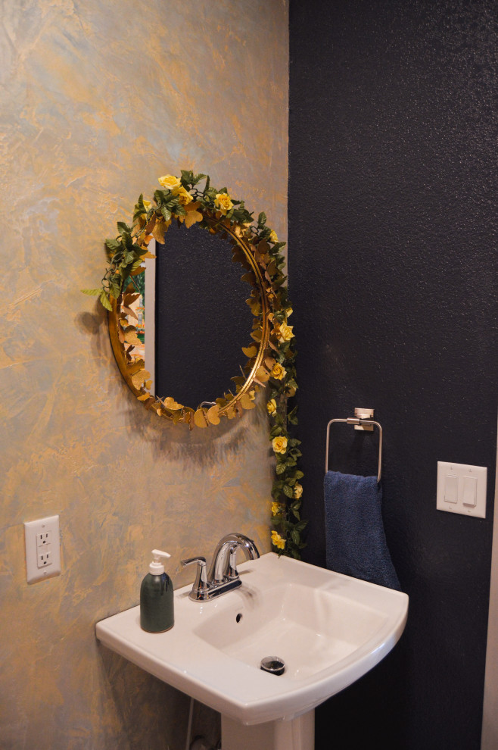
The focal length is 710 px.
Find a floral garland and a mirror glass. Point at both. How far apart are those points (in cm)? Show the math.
Floral garland: pixel (281, 333), depth ≈ 163.4 cm
Mirror glass: pixel (198, 316), depth ≈ 151.0 cm
Difference in the image plane ≈ 18.6 cm
Depth difference = 163.4 − 151.0 = 12.4 cm
Straight-line distance = √(difference in the image plane² + depth difference²) = √(18.6² + 12.4²) = 22.4 cm
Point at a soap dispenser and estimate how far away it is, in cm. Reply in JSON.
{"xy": [157, 597], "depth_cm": 130.4}
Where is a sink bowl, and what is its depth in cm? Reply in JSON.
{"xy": [266, 627], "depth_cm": 152.5}
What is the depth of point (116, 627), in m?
1.321
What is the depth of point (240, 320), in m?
1.601
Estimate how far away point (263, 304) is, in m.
1.626
